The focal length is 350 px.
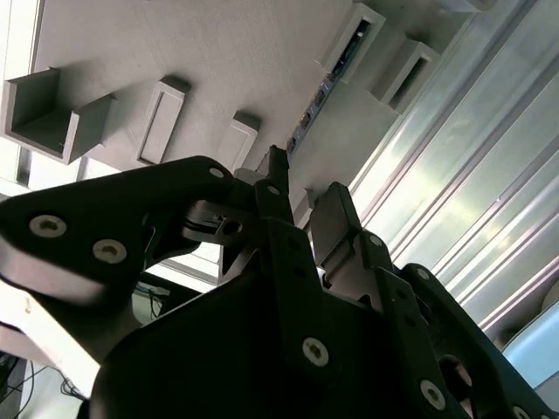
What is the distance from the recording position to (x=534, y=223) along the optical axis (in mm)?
255

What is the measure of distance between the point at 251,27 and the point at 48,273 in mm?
170

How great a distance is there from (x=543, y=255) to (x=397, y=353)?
0.870ft

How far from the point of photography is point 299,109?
8.38 inches

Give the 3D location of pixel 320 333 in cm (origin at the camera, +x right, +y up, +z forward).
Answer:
(0.8, -2.6, 7.0)

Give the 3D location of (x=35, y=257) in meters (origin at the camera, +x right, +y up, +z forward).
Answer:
(-0.045, -0.009, 0.063)

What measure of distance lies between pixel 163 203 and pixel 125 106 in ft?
0.50

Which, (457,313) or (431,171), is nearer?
(457,313)

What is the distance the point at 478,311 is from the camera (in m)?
0.30

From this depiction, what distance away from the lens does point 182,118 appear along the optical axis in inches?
8.53

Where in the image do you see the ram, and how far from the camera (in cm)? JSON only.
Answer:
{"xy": [327, 78], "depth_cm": 19.3}

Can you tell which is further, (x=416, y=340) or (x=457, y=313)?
(x=457, y=313)

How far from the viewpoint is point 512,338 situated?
11.00 inches

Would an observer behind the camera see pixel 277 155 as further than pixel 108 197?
Yes

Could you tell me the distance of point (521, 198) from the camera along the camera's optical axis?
0.24 metres

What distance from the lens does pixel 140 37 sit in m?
0.19

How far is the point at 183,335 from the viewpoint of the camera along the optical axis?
0.06 m

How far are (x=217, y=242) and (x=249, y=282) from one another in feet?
0.10
